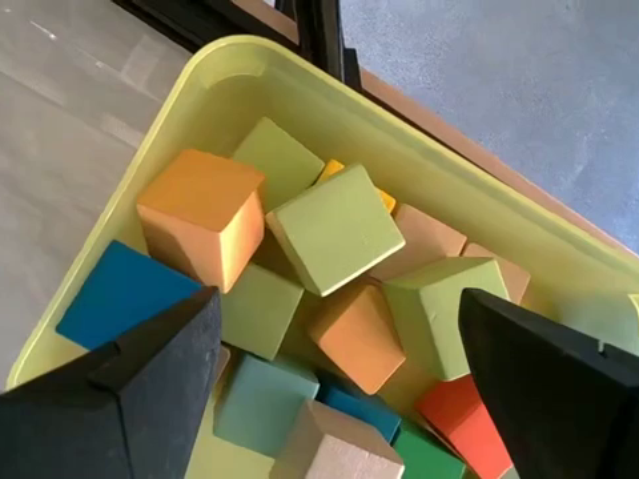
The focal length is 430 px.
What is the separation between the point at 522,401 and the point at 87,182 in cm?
16.9

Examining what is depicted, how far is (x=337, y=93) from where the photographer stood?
0.126 metres

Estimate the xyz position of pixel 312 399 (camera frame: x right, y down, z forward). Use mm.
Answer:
(-3, 56, 151)

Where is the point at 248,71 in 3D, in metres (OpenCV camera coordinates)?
(-0.022, -0.051, 0.131)

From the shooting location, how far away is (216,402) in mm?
158

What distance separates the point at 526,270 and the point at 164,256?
0.139 meters

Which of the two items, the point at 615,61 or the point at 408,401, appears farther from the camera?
the point at 615,61

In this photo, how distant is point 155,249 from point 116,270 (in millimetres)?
16

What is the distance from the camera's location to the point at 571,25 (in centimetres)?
122.1

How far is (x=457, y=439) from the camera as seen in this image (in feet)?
0.543

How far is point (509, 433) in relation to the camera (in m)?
0.089

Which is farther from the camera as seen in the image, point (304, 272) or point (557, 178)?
point (557, 178)

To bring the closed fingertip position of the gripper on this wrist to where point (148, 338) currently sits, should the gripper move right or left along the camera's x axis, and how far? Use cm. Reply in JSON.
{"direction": "left", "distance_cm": 3.4}

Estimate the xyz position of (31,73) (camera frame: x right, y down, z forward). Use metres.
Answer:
(-0.117, -0.068, 0.169)

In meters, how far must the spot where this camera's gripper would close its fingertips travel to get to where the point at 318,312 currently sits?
0.054

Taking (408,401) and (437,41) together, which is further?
(437,41)

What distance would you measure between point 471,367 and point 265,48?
0.328ft

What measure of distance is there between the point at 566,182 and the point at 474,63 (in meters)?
0.406

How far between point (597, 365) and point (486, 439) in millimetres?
117

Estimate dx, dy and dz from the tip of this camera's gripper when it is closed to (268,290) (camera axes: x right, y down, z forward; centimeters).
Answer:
(-2.2, -0.1, 3.9)

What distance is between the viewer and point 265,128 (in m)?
0.154

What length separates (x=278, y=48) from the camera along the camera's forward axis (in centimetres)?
12.2

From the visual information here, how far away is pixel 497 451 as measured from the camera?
0.169m

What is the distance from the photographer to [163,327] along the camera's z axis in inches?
3.15

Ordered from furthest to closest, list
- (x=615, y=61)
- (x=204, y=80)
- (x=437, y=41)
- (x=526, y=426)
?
(x=615, y=61) > (x=437, y=41) > (x=204, y=80) > (x=526, y=426)

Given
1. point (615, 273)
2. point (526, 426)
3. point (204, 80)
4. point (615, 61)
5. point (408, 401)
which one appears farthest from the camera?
point (615, 61)

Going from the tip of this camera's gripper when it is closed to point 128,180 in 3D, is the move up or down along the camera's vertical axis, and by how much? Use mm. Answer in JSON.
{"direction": "up", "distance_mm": 34}
